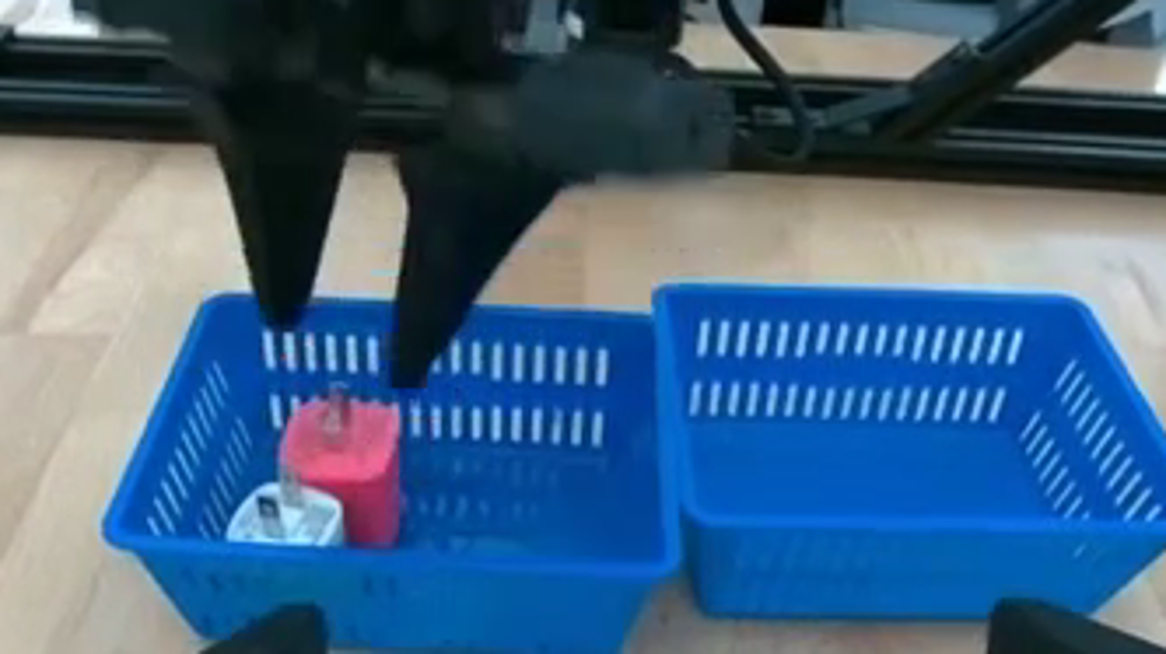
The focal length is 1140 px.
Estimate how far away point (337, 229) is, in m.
0.51
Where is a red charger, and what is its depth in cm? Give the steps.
Position in the image: (341, 435)
Edge pixels: (285, 466), (397, 466)
Span in pixels = 397 - 285 = 112 px
Real span: about 3.3 cm
Depth = focal length * real span / span in pixels = 1140 * 3.3 / 112 = 33.6 cm
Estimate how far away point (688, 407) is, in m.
0.41
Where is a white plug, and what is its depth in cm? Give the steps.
Position in the image: (285, 515)
Edge pixels: (240, 510), (341, 516)
Span in pixels = sqrt((341 - 240)^2 + (516 - 510)^2) = 101 px
Real span: about 2.9 cm
Depth = focal length * real span / span in pixels = 1140 * 2.9 / 101 = 32.7 cm
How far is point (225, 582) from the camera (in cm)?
30.5
